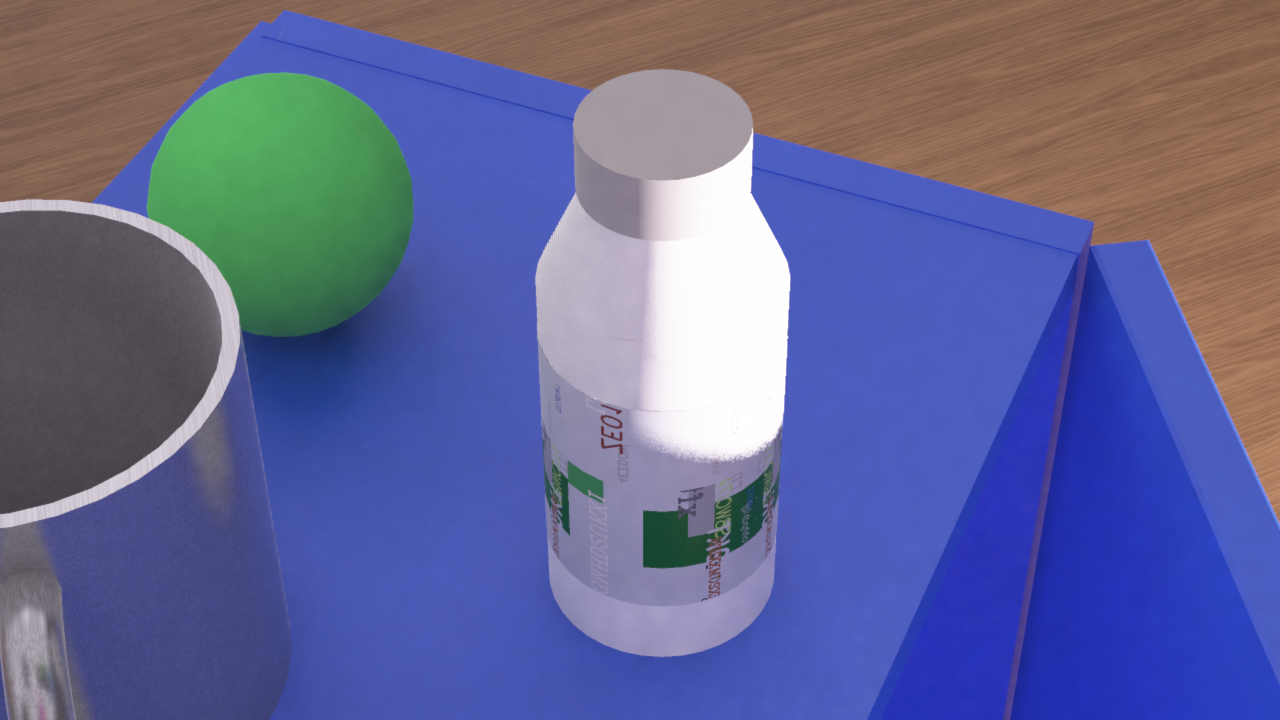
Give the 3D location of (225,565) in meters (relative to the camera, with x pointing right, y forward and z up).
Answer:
(-0.072, 0.407, -0.035)

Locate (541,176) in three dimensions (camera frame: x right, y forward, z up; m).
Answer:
(-0.023, 0.560, 0.044)

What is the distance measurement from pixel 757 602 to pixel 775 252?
0.265 ft

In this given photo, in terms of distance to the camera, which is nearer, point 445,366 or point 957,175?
point 445,366

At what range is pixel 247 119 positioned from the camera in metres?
0.485

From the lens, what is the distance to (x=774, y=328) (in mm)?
410

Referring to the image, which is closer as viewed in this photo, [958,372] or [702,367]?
[702,367]

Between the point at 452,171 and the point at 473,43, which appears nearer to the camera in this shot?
the point at 452,171

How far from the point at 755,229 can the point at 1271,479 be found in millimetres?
944

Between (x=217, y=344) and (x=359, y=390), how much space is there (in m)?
0.089

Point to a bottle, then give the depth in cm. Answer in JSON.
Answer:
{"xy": [662, 370], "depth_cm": 40.1}

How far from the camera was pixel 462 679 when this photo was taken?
17.74 inches

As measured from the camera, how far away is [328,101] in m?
0.493

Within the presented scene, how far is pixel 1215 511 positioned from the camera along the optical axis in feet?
1.579

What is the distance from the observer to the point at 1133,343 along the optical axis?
518mm

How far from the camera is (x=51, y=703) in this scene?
1.185 ft

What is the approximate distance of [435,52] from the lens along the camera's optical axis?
0.595 meters

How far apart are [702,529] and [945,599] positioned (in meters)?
0.218
